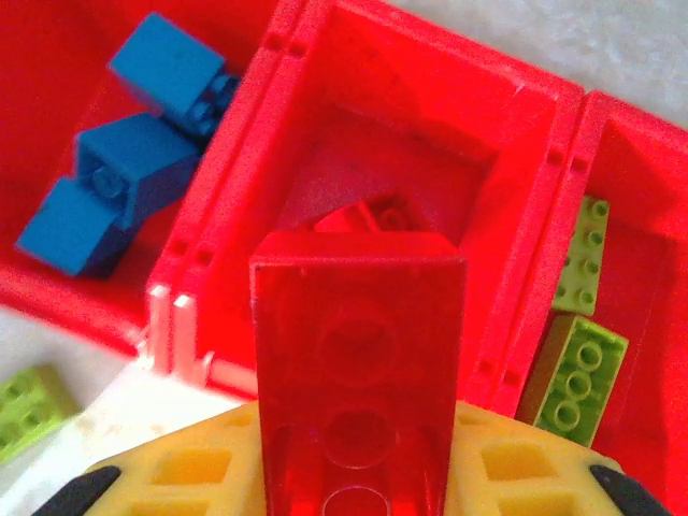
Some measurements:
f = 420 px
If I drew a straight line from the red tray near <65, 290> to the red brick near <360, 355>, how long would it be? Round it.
~17 cm
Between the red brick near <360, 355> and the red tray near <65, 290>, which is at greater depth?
The red tray
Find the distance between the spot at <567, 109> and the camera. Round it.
~17 cm
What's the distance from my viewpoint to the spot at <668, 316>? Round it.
~23 cm
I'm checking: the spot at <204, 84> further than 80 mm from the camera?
Yes
